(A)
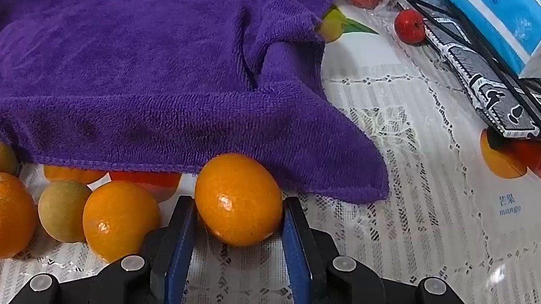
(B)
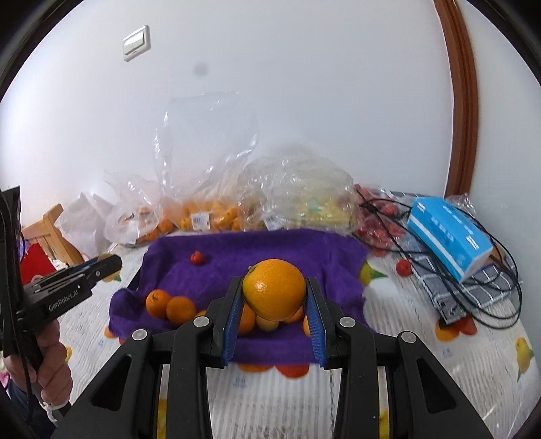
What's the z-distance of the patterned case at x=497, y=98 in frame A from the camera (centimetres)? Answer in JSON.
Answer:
{"result_cm": 13.9}
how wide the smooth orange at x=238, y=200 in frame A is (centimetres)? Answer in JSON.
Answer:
{"result_cm": 3.0}
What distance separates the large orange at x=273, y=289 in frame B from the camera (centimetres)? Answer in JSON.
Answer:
{"result_cm": 9.9}
